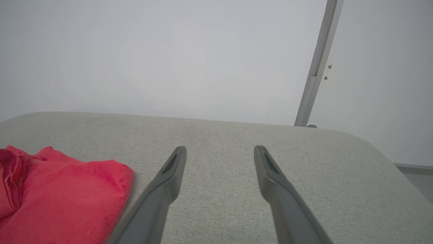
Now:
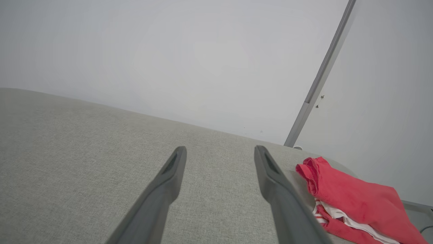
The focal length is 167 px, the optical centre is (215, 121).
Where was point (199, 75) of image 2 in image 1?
[195, 69]
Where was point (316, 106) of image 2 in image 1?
[325, 78]
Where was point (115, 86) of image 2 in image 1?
[122, 94]
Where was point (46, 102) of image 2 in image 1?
[64, 119]
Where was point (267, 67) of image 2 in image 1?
[261, 48]
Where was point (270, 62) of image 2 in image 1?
[263, 42]
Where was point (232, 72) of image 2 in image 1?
[226, 59]
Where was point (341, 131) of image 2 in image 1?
[357, 100]
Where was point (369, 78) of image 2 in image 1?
[380, 37]
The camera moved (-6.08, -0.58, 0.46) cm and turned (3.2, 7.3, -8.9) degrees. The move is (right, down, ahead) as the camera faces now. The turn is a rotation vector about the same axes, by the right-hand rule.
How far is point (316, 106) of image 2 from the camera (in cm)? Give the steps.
Match in image 1: (325, 78)
Lens distortion: small
Corrected for the turn = (325, 78) rotated by (-3.2, -7.3, 8.9) degrees = (300, 105)
Parallax in x = 300 - 316 = -16 px
Pixels from centre = 300 - 215 = 85 px
Depth = (focal length × move right - pixels from centre × move ahead) / parallax = (167 × (-6.08) - 85 × 0.46) / (-16) = (-1015.36 - 39.1) / (-16) = -1054.46 / (-16) = 65.9 cm
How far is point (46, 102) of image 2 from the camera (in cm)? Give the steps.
Match in image 1: (64, 119)
Lens distortion: too large to triangulate
Estimated depth ≈ 40.5 cm
